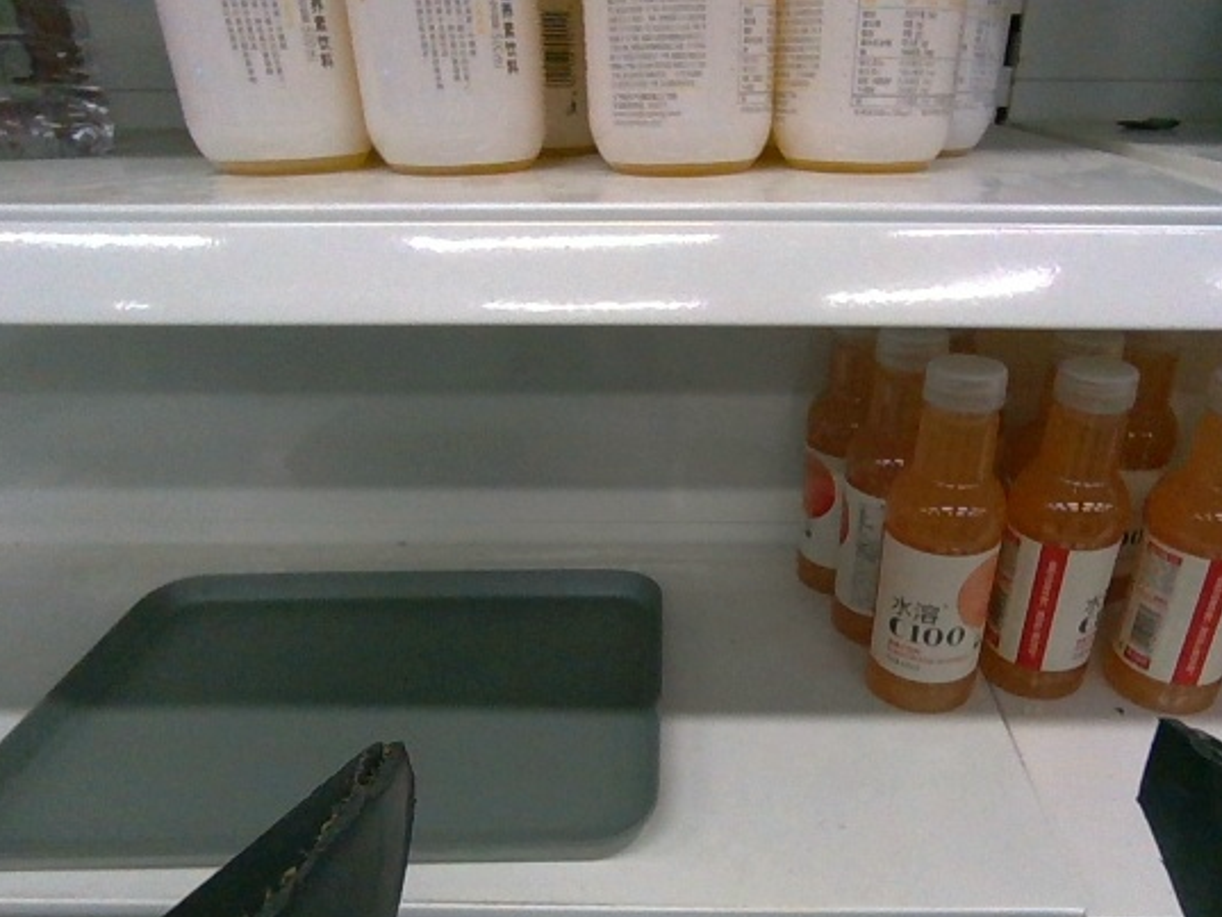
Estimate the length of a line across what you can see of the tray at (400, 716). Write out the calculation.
Physical size ≈ 34.5 cm
Opposite edges: (19, 723), (656, 712)
Apparent size = √((656 − 19)² + (723 − 712)²) = 637 px
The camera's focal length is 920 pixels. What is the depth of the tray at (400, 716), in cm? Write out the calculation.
Depth = focal length × physical size ÷ apparent size = 920 × 34.5 ÷ 637 = 49.8 cm
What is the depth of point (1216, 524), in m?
0.47
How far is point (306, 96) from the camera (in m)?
0.31
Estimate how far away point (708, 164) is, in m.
0.31
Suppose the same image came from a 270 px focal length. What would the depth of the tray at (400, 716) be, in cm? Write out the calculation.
Depth = focal length × physical size ÷ apparent size = 270 × 34.5 ÷ 637 = 14.6 cm
